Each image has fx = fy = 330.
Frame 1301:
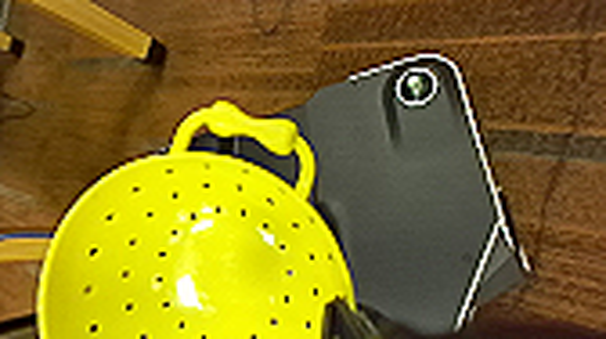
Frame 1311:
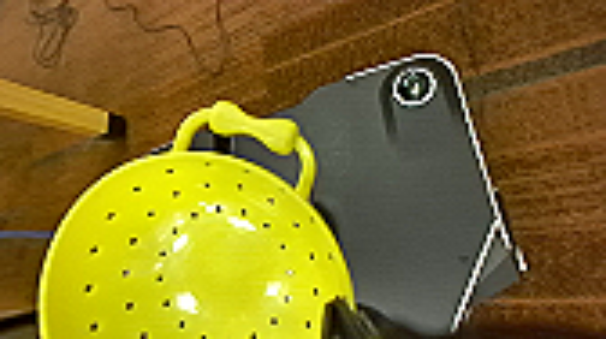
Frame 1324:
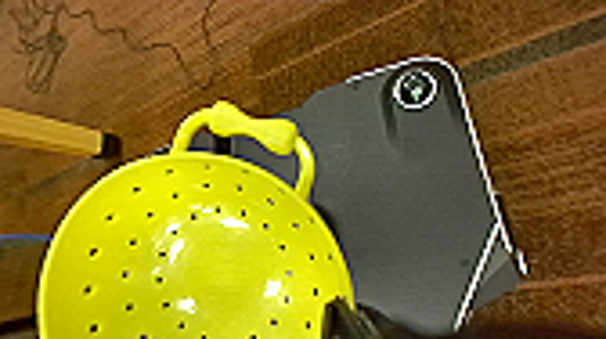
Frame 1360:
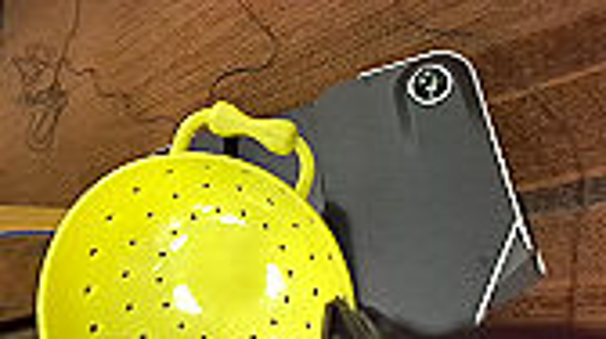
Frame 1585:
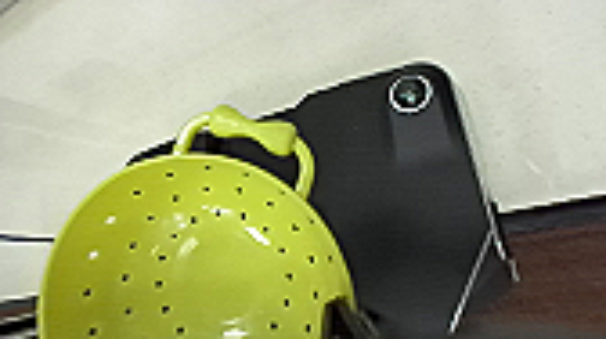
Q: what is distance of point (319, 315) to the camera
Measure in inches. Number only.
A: 5.5
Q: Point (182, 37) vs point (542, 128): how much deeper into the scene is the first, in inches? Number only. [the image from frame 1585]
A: 13.6
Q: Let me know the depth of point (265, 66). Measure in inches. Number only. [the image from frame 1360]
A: 34.1
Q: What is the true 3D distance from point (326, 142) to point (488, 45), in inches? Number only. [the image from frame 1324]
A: 17.4
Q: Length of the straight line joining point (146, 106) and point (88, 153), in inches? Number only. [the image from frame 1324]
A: 9.3
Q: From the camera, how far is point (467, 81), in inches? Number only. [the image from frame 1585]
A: 26.5
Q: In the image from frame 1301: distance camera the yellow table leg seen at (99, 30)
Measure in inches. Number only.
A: 36.5
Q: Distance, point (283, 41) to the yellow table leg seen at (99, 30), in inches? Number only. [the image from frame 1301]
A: 20.8
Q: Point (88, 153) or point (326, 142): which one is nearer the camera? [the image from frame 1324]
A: point (326, 142)
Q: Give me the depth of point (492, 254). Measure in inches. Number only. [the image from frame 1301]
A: 14.4
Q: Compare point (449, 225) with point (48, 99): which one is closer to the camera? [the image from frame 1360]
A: point (449, 225)
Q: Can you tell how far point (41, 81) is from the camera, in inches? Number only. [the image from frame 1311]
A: 56.5
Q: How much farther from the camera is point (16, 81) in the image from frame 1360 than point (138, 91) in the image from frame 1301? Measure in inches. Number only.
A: 12.1
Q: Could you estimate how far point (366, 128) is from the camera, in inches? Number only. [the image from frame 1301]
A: 18.4
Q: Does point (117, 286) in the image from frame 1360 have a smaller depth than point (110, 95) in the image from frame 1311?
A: yes
